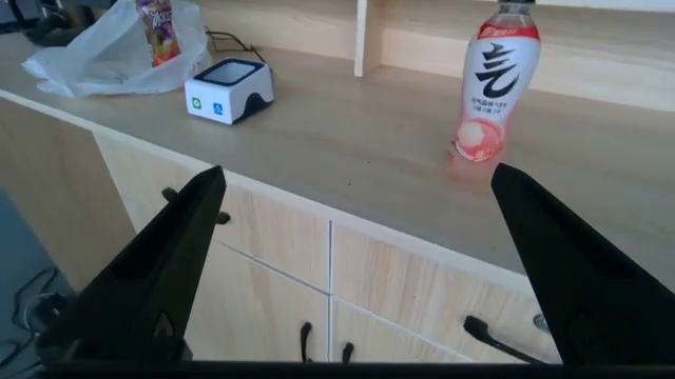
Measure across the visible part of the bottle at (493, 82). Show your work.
Real size ≈ 5.8 cm
Edge pixels: (465, 77), (526, 88)
Apparent size = √((526 - 465)² + (88 - 77)²) = 62 px
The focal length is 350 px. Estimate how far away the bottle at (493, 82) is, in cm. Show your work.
Distance = focal length · real size / apparent size = 350 · 5.8 / 62 = 32.7 cm
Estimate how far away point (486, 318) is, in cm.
34.3
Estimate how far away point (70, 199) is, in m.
1.328
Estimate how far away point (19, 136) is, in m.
1.133
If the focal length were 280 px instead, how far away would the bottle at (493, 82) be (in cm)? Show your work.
Distance = focal length · real size / apparent size = 280 · 5.8 / 62 = 26.2 cm
